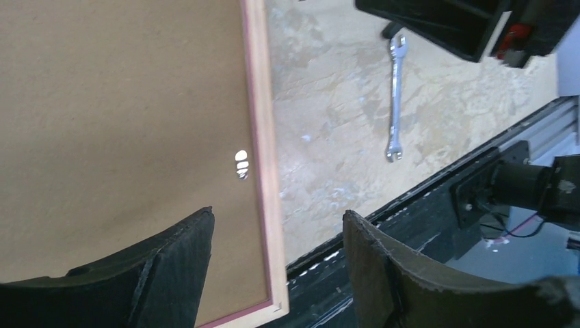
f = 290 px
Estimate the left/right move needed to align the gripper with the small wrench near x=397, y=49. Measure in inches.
Right 4.7 in.
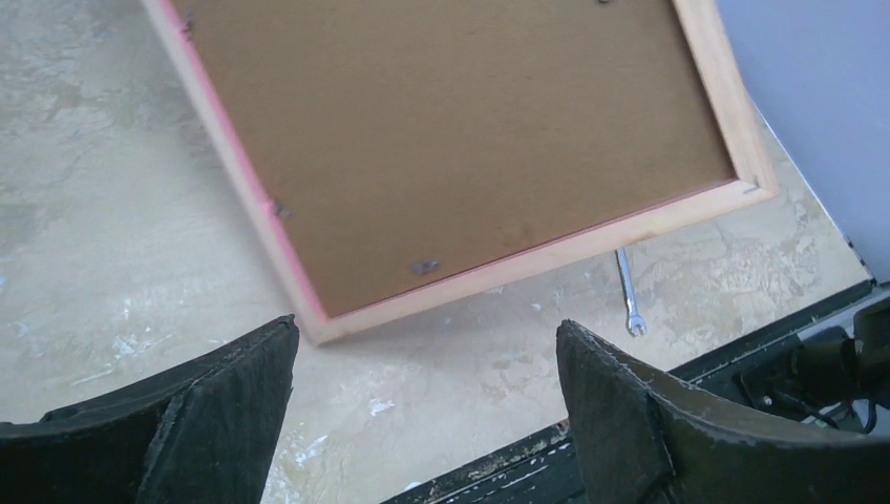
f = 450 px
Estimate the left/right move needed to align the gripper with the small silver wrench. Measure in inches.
Right 8.1 in.
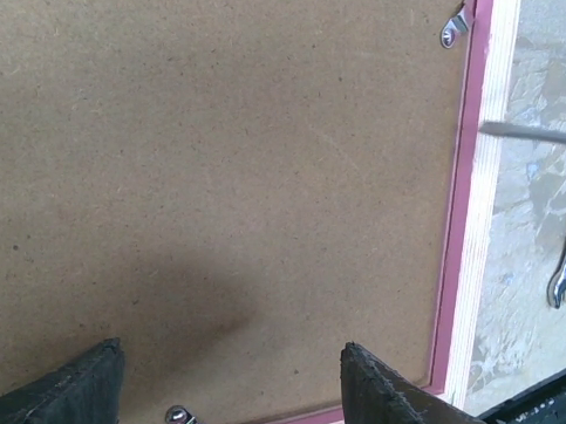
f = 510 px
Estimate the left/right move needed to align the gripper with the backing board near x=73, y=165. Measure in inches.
Left 1.6 in.
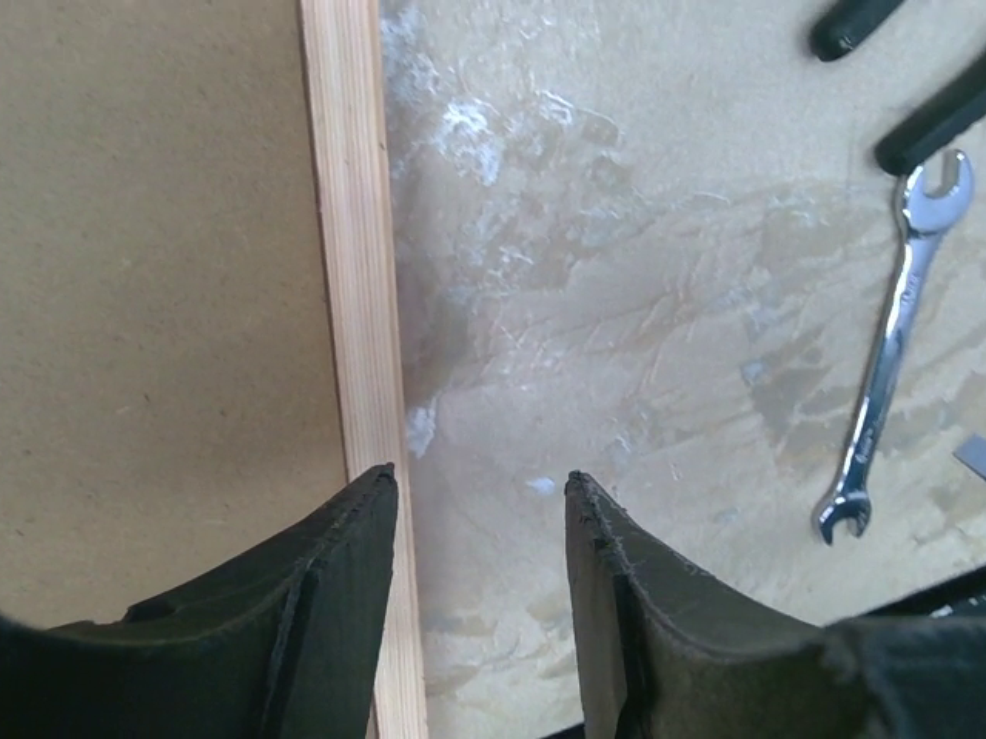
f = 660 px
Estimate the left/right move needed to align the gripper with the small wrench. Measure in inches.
Right 5.3 in.
